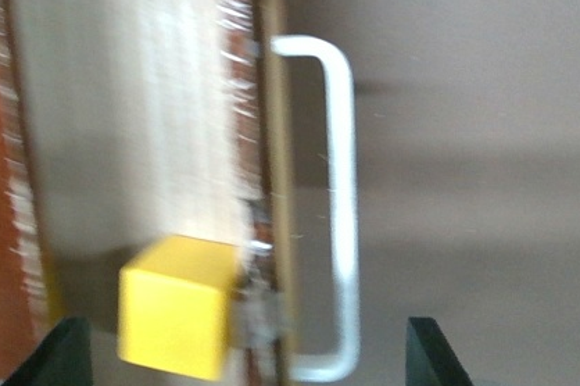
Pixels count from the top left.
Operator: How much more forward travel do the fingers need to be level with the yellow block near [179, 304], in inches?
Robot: roughly 3.1 in
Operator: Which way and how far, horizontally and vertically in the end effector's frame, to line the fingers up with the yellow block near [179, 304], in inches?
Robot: 1.4 in to the left, 0.9 in down
